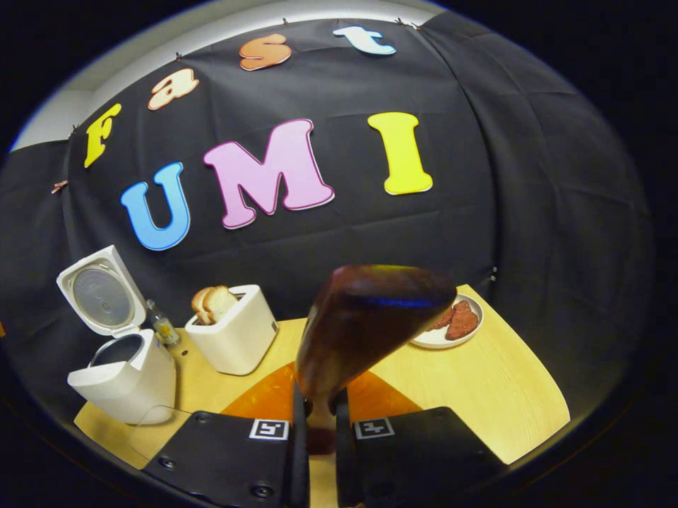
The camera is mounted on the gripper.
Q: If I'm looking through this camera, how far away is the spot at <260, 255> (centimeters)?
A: 66.8 cm
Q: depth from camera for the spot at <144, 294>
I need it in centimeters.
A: 65.9 cm
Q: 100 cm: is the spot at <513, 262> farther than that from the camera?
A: no
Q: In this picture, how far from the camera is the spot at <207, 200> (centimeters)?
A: 60.6 cm
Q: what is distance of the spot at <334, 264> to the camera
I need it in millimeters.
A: 685 mm
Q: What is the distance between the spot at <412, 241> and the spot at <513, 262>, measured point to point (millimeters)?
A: 397 mm
